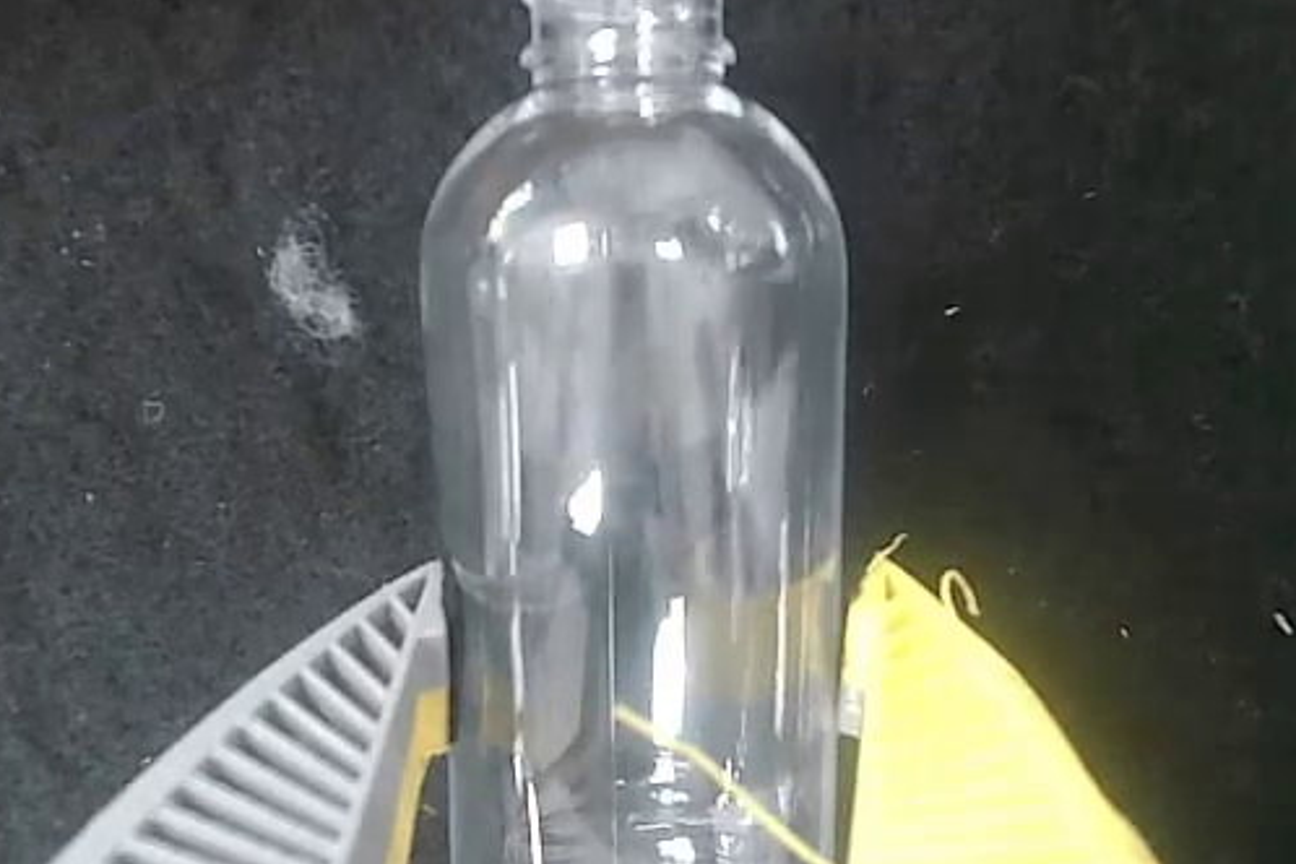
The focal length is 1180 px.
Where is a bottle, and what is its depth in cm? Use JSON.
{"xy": [636, 253], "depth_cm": 10.7}
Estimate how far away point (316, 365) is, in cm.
14.8
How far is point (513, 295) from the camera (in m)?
0.110
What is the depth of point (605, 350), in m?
0.108
